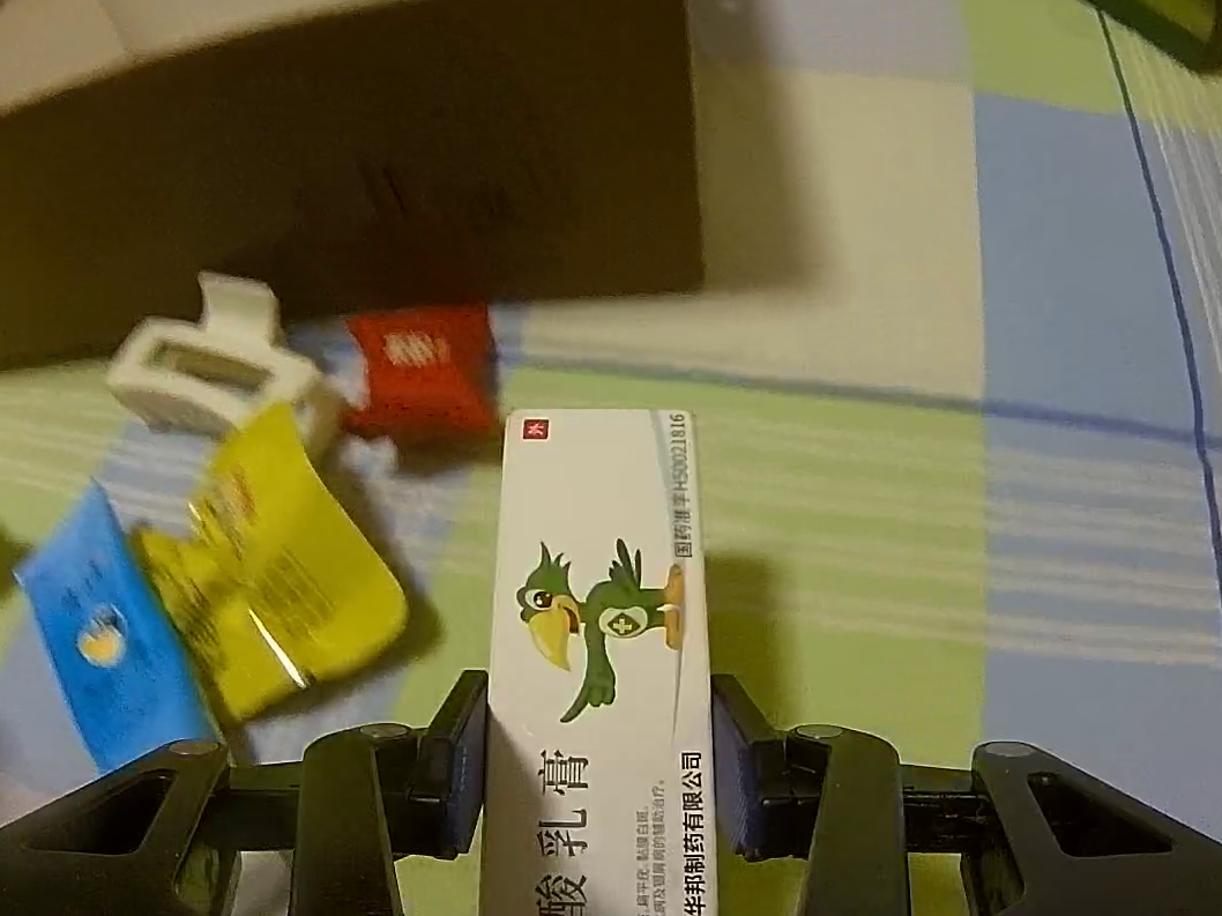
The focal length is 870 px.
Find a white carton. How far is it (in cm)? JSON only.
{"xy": [602, 780], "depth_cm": 12.7}
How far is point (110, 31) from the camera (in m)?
0.413
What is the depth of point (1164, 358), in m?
0.244
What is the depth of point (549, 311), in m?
0.286
